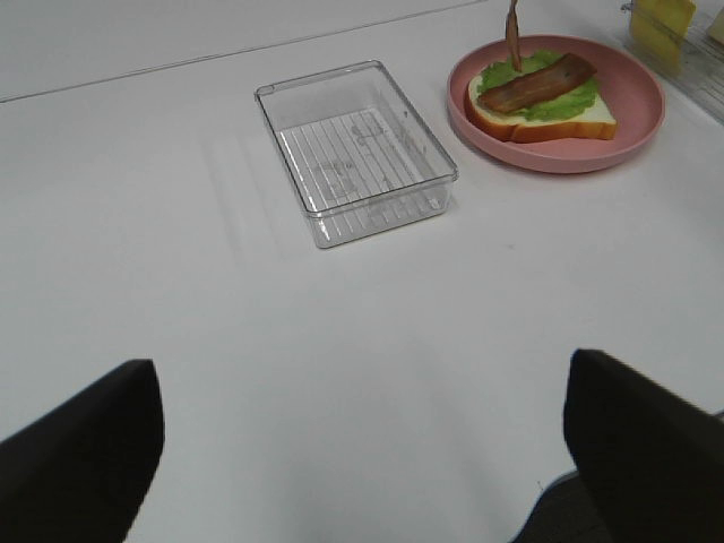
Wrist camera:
distance camera the spot at pixel (352, 223)
Answer:
46.4 cm
Given the spot at pixel (361, 229) and the spot at pixel (669, 126), return the one closer to the camera.
Answer:
the spot at pixel (361, 229)
How far is the spot at pixel (255, 269) from where the picture was taken?
Answer:
46.2 cm
Tell me how far into the scene the spot at pixel (41, 333) sits, measured from the camera.
Answer:
42.8 cm
If I'm looking through this camera, how far away is the spot at pixel (708, 180)?
Answer:
51.2 cm
